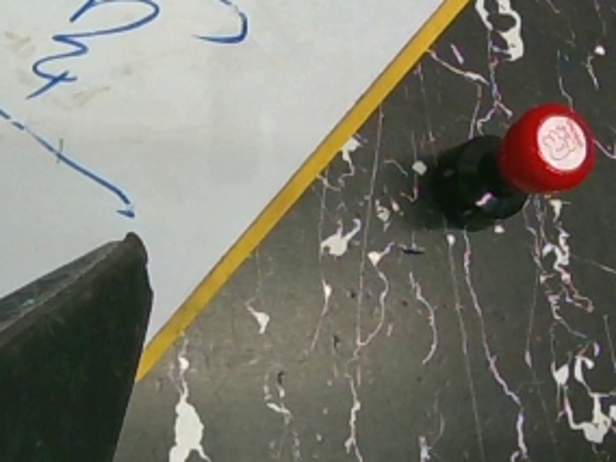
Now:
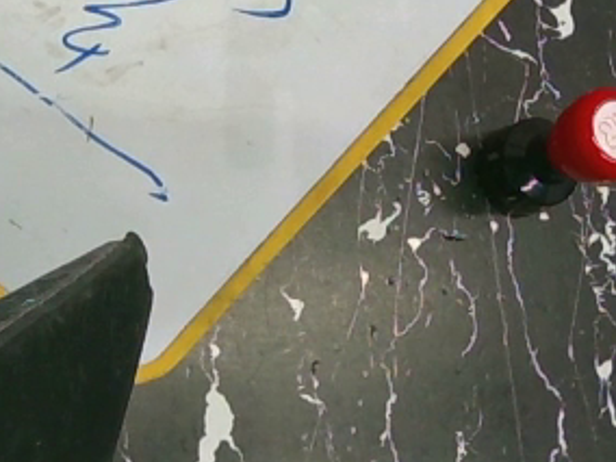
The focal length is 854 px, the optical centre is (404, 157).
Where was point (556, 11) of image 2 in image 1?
[506, 35]
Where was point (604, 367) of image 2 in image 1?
[560, 372]
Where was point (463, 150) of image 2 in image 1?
[419, 168]
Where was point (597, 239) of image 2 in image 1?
[551, 250]
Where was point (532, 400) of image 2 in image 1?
[492, 405]
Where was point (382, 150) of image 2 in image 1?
[341, 169]
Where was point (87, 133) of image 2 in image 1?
[57, 155]
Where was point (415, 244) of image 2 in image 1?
[375, 258]
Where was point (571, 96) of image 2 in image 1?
[519, 113]
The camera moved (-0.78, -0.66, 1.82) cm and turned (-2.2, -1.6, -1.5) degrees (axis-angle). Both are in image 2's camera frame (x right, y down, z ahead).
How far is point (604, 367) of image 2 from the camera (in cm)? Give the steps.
Same point in image 1: (560, 372)
Lens distortion: small
Corrected for the turn = (560, 372) rotated by (2.2, 1.6, 1.5) degrees = (578, 343)
Disparity in x = 578 - 604 = -26 px
Pixels from centre = 578 - 404 = 174 px
Depth = (focal length * move right - pixels from centre * move ahead) / disparity = (854 * (-0.78) - 174 * 1.82) / (-26) = (-666.12 - 316.68) / (-26) = -982.8 / (-26) = 37.8 cm
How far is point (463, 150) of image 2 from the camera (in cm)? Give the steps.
Same point in image 1: (419, 168)
Lens distortion: small
Corrected for the turn = (419, 168) rotated by (2.2, 1.6, 1.5) degrees = (443, 136)
Disparity in x = 443 - 463 = -20 px
Pixels from centre = 443 - 404 = 39 px
Depth = (focal length * move right - pixels from centre * move ahead) / disparity = (854 * (-0.78) - 39 * 1.82) / (-20) = (-666.12 - 70.98) / (-20) = -737.1 / (-20) = 36.9 cm
